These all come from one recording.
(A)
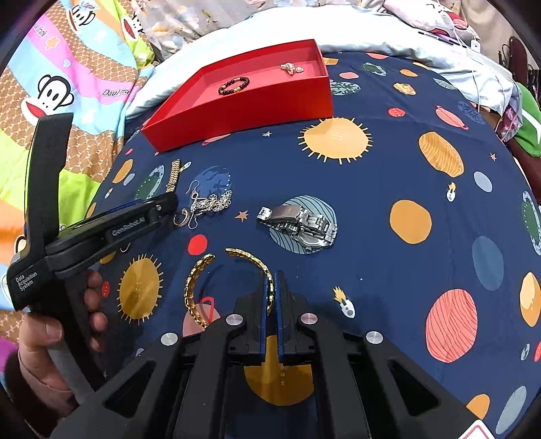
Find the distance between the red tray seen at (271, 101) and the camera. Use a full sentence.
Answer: The distance between the camera and the red tray seen at (271, 101) comes out to 18.4 cm.
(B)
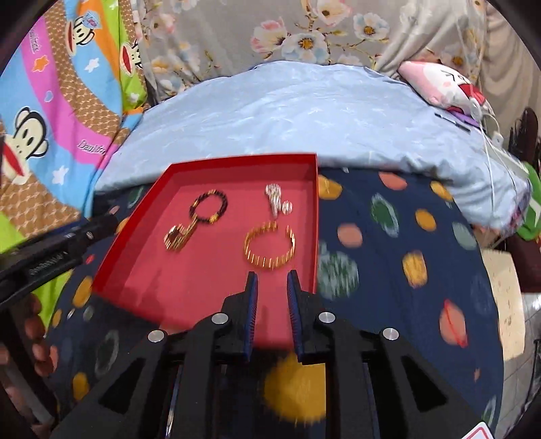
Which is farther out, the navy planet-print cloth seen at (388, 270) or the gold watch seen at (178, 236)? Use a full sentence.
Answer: Checking the navy planet-print cloth seen at (388, 270) against the gold watch seen at (178, 236), the farther from the camera turns out to be the gold watch.
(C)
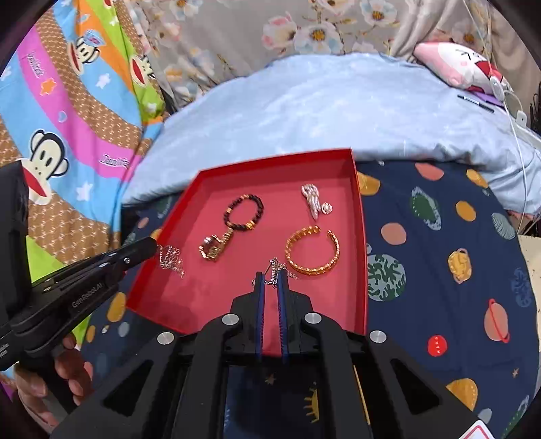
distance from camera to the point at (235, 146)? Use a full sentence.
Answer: The photo places the point at (235, 146) at a depth of 37.1 cm.
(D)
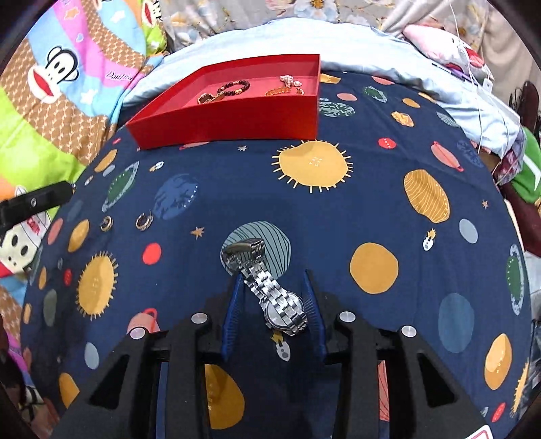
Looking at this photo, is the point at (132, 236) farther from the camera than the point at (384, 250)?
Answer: yep
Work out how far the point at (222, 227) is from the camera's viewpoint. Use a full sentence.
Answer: The distance from the camera to the point at (222, 227) is 15.6 cm.
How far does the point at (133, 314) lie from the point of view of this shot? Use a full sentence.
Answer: The estimated depth of the point at (133, 314) from the camera is 12.5 cm.
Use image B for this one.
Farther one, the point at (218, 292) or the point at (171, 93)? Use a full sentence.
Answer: Measured from the camera, the farther of the point at (218, 292) and the point at (171, 93) is the point at (171, 93).
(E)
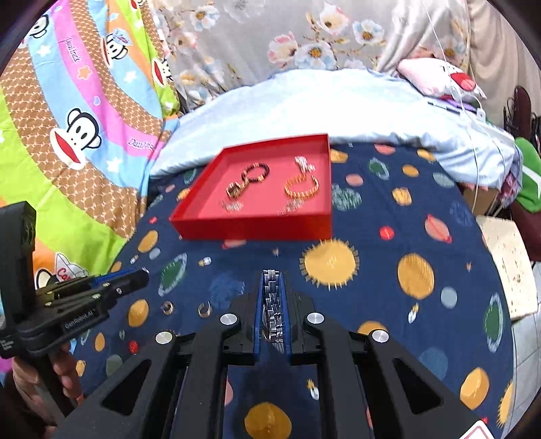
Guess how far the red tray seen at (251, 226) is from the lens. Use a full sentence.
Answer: As far as I can tell, the red tray seen at (251, 226) is 27.0 cm from the camera.
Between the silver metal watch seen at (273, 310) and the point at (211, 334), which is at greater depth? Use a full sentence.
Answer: In terms of distance to the camera, between the silver metal watch seen at (273, 310) and the point at (211, 334) the larger belongs to the silver metal watch seen at (273, 310).
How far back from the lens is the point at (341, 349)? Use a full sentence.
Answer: The camera sees the point at (341, 349) at a depth of 6.0 cm.
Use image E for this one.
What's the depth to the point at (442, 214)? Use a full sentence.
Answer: Looking through the camera, the point at (442, 214) is about 23.9 cm away.
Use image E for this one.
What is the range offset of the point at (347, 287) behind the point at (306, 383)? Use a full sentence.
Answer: Along the optical axis, the point at (347, 287) is offset behind the point at (306, 383) by 5.8 cm.
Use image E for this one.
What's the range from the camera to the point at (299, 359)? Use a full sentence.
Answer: The point at (299, 359) has a depth from the camera of 6.6 cm.
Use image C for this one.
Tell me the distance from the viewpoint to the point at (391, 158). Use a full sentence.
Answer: The z-distance from the camera to the point at (391, 158) is 26.2 cm.
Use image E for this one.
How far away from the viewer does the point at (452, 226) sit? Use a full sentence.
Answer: The photo places the point at (452, 226) at a depth of 22.1 cm.
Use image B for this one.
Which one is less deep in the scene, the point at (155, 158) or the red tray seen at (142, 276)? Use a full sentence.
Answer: Depth-wise, of the point at (155, 158) and the red tray seen at (142, 276), the nearer is the red tray seen at (142, 276).
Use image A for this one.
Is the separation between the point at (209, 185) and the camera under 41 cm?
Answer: yep
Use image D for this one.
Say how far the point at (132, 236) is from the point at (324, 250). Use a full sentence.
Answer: The point at (132, 236) and the point at (324, 250) are 16.8 cm apart.
